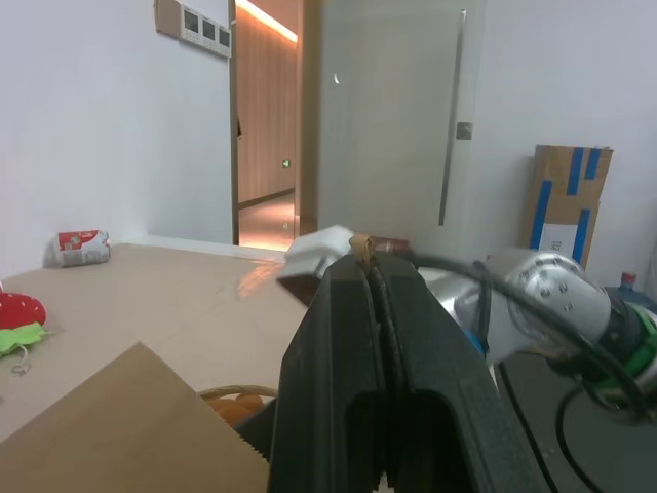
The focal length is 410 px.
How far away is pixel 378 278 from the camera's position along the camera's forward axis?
0.08 metres

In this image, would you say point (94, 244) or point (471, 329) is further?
point (94, 244)

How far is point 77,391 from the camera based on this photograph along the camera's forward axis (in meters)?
0.16

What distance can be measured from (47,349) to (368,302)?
21.15 inches

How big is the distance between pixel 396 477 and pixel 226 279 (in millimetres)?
689

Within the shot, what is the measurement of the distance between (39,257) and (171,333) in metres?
0.42

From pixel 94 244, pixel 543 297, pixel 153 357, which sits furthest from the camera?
pixel 94 244

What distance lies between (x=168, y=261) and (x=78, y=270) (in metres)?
0.16

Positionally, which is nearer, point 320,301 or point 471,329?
point 320,301

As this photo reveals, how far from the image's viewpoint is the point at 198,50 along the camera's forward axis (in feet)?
3.52

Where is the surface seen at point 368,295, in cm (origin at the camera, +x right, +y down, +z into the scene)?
(0.7, 0.9, 7.2)

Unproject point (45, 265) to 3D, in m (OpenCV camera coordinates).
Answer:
(-0.534, 0.039, 0.752)

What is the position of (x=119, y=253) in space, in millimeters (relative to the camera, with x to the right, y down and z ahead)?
(-441, 17, 848)

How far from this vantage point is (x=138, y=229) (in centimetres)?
94.3

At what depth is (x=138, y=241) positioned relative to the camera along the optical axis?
915mm

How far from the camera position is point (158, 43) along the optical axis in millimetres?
940

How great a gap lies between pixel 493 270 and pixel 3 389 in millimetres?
471

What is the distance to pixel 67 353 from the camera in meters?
0.47

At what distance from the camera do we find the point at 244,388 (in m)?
0.36

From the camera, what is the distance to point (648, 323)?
25.6 cm

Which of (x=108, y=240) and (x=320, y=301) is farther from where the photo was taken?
(x=108, y=240)

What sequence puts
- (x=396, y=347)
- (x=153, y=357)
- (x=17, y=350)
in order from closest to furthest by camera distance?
1. (x=396, y=347)
2. (x=153, y=357)
3. (x=17, y=350)

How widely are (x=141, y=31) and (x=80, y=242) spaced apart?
50.0 cm
